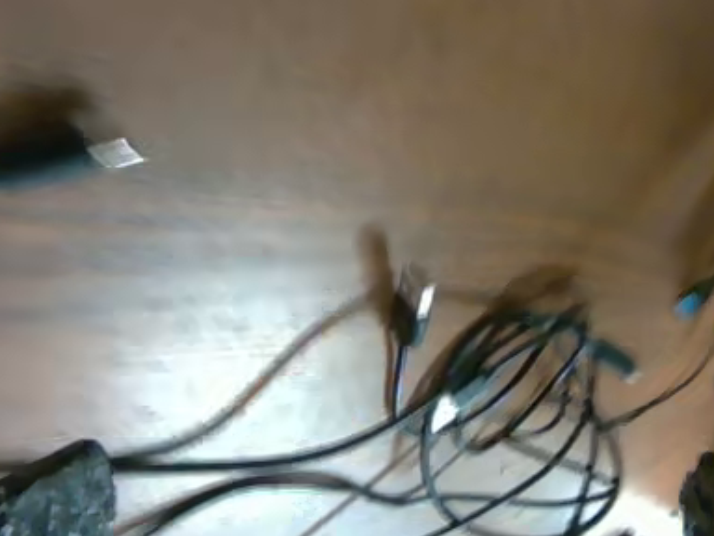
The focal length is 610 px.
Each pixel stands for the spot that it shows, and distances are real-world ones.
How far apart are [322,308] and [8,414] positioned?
0.08 m

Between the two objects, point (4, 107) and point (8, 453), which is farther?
point (8, 453)

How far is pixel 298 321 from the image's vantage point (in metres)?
0.18

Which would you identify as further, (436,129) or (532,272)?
(532,272)

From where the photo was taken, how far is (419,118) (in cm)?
17.5

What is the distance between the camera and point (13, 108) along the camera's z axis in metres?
0.11

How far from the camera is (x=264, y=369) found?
18.0cm

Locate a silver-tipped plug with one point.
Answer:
(116,153)

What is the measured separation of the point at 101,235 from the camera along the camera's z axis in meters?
0.13

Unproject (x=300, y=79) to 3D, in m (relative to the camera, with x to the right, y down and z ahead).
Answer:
(-0.013, -0.045, 0.145)

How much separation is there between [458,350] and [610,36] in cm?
13.5

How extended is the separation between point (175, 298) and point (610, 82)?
185 mm

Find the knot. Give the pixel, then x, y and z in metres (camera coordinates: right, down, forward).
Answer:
(514, 397), at (0.079, 0.065, 0.299)

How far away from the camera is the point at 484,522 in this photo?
34.9 cm

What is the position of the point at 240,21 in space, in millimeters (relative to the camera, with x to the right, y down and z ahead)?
(-24, -52, 130)

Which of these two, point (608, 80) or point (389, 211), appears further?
point (608, 80)

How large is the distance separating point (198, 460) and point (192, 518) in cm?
2.2

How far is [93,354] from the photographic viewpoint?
14.3 cm

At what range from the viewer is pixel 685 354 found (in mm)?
489
